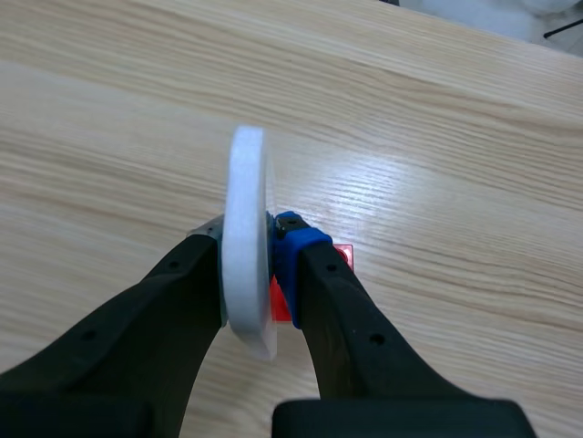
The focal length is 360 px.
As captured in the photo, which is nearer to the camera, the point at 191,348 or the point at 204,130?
the point at 191,348

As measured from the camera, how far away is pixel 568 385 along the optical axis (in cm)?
20.8

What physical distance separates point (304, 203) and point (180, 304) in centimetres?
14.6

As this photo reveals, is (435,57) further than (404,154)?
Yes

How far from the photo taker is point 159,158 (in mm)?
221

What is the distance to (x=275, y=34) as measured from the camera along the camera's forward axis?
274 mm

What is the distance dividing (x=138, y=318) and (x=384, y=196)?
19.1 cm

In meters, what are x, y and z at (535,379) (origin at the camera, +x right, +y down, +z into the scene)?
(0.140, 0.095, 0.206)

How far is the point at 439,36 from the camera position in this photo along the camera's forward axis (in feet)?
0.992

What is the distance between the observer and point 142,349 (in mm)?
72

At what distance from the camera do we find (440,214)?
0.237 m

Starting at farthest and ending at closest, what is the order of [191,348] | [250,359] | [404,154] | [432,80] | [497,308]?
[432,80] > [404,154] > [497,308] > [250,359] > [191,348]

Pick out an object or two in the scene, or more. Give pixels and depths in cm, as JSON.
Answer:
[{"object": "white disc", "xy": [247, 265], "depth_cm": 8.8}]

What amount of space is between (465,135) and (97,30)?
27.8 centimetres

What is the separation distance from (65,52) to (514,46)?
360mm

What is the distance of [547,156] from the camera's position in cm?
27.1

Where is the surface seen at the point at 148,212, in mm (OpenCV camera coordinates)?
(-87, -3, 208)

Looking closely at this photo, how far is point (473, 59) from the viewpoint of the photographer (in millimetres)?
298
